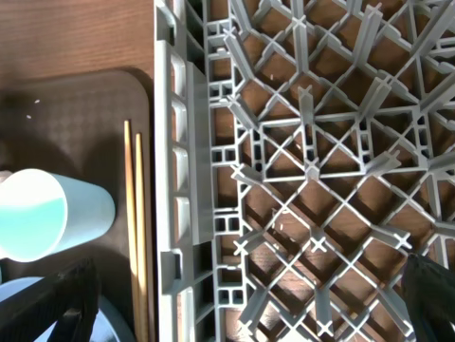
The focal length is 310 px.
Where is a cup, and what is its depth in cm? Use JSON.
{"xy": [52, 210], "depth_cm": 29.7}
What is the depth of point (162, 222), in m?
0.218
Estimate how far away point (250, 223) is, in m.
0.299
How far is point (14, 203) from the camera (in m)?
0.276
